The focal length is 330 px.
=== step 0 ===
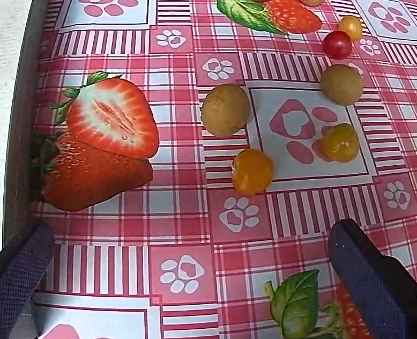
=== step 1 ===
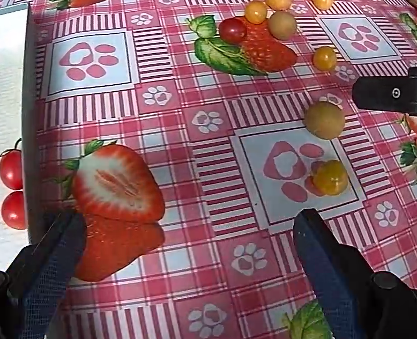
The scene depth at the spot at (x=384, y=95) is 0.15 meters.
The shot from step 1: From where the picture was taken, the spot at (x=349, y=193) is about 0.20 meters away.
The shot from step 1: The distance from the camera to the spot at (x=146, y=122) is 0.21 meters.
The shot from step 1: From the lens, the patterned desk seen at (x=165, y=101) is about 0.22 meters away.
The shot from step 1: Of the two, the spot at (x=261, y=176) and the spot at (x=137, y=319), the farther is the spot at (x=261, y=176).
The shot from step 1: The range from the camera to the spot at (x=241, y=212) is 0.19 meters.
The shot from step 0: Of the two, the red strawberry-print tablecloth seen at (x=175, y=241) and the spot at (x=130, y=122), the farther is the spot at (x=130, y=122).
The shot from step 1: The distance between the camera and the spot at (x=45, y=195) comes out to 0.18 meters.
